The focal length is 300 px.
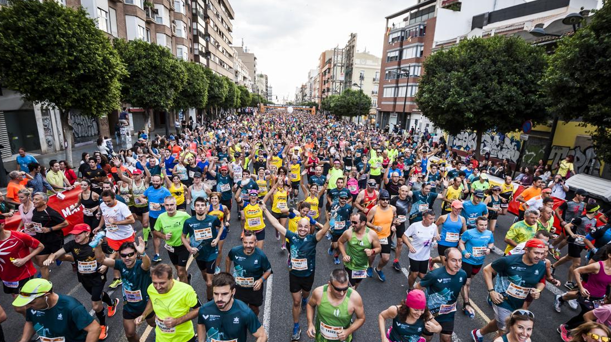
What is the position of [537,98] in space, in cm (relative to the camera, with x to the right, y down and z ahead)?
(1292, -403, 1618)

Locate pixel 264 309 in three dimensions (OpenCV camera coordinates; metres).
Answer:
(-0.78, 2.69, 5.89)

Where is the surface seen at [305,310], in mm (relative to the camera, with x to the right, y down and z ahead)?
(21, 2761, 5961)

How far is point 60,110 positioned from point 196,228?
1430 centimetres

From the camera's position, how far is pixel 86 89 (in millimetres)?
14327

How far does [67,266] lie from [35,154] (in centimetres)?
1745

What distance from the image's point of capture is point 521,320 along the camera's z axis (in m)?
3.07

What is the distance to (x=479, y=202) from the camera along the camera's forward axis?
724cm

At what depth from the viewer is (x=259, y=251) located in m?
4.86

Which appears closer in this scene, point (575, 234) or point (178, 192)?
point (575, 234)

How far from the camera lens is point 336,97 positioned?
6440 centimetres

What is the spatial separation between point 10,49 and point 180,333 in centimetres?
1494

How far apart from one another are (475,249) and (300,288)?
11.0 feet

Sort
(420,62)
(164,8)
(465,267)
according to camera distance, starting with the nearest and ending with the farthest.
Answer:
(465,267)
(164,8)
(420,62)

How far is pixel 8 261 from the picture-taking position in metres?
5.15

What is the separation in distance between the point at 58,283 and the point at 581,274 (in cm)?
1032

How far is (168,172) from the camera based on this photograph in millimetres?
11517

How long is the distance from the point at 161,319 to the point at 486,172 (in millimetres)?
15593

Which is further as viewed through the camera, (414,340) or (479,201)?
(479,201)

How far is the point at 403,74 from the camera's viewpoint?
153 ft

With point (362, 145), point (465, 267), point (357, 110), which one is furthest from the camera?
point (357, 110)

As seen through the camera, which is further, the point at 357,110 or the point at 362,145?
the point at 357,110

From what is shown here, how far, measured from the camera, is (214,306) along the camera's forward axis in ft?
11.5
